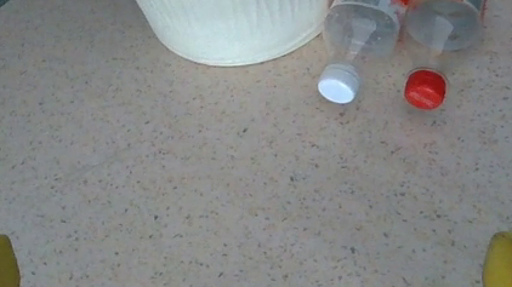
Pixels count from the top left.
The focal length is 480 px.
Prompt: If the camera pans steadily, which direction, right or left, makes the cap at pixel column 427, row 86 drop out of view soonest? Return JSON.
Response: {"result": "left"}

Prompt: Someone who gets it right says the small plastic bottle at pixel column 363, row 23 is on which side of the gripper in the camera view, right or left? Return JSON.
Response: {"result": "right"}

